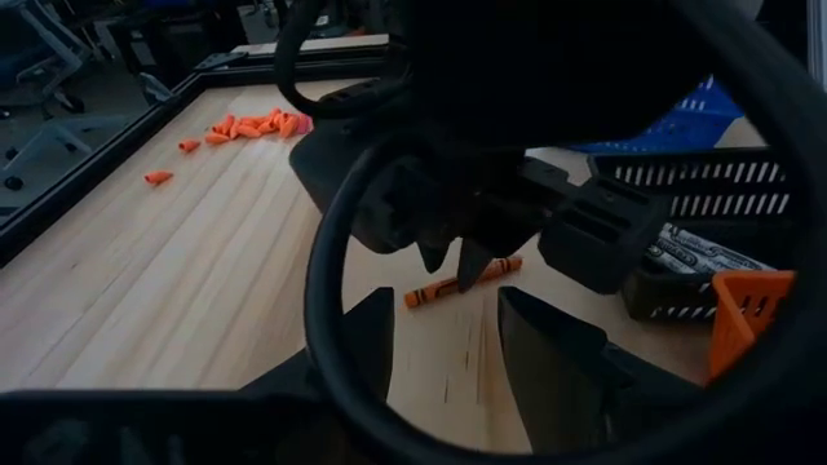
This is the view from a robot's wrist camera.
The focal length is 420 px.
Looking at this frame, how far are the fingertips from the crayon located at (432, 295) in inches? about 6.3 in
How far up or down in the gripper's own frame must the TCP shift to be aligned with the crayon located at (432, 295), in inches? down by 2.8 in
